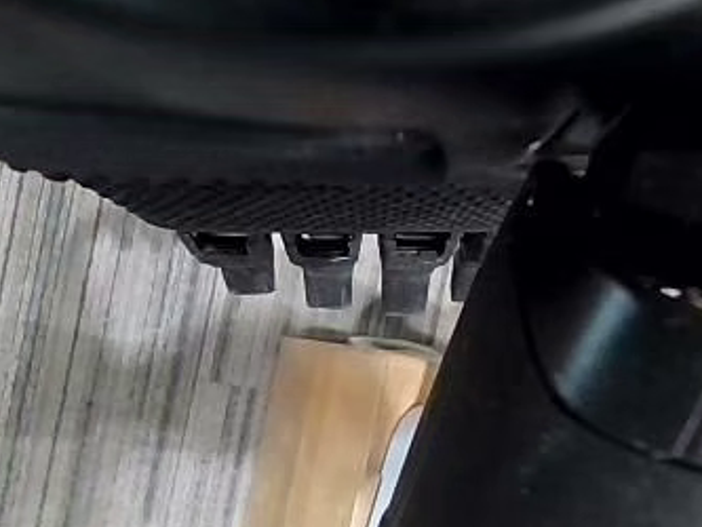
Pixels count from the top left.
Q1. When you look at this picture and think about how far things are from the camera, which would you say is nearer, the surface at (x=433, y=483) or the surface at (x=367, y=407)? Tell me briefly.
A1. The surface at (x=433, y=483) is nearer the lens.

